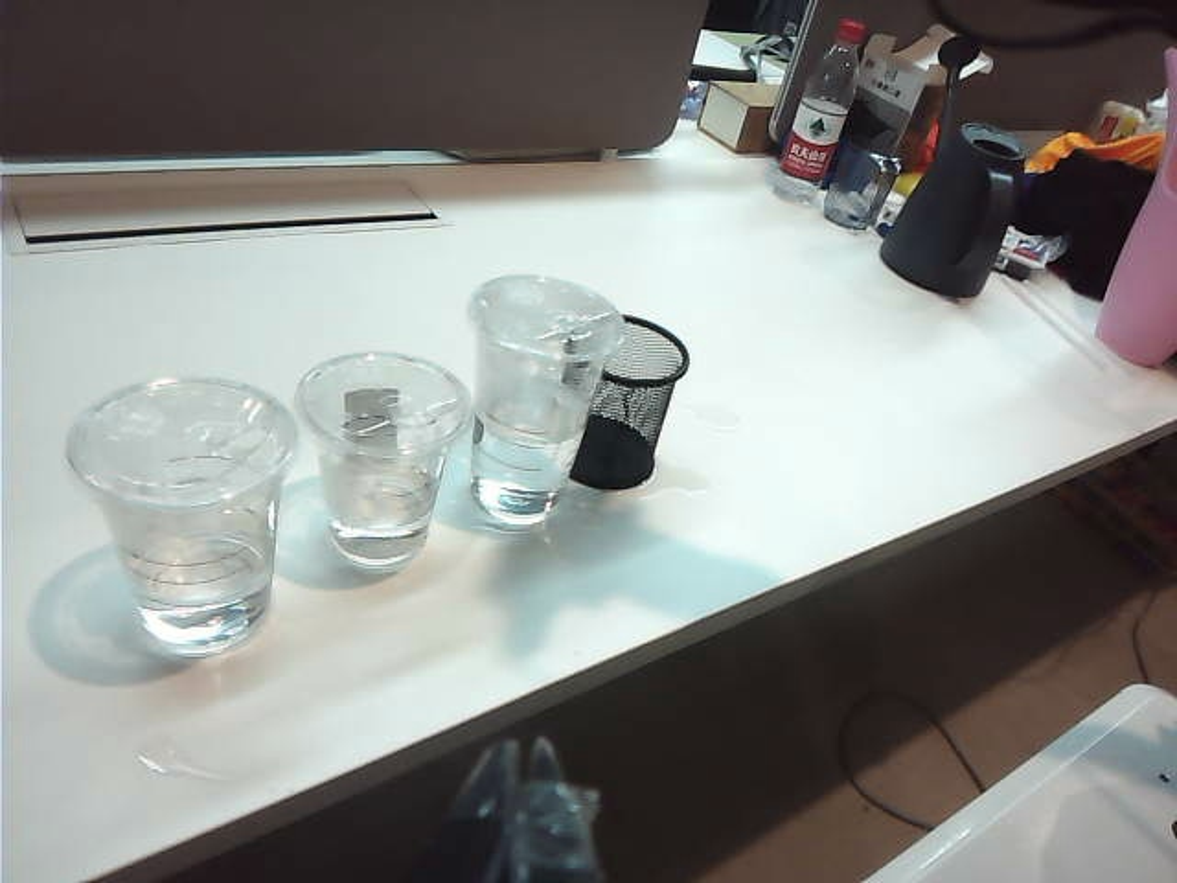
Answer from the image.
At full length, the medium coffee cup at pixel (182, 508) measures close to 5.4 inches.
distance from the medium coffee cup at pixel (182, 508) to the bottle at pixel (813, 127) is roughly 40.8 inches
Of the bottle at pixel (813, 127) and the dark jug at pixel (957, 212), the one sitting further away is the bottle.
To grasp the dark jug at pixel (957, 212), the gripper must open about 4.6 inches.
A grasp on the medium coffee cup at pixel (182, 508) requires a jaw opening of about 3.4 inches.
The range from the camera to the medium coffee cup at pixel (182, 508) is 14.5 inches.
